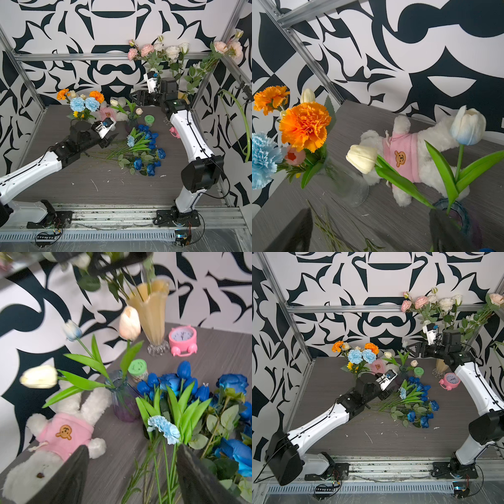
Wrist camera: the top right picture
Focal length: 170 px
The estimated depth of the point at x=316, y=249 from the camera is 484 millimeters.
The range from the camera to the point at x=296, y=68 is 714 millimeters.
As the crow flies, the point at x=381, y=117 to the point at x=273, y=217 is 532 millimeters.
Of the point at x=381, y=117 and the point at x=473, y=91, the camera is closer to the point at x=473, y=91.
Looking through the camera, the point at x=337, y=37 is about 529 millimeters away.
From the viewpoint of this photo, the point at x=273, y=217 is 624 millimeters away.
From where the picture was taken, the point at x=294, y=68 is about 708 millimeters away.
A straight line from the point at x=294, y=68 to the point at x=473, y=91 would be 684 millimeters long.
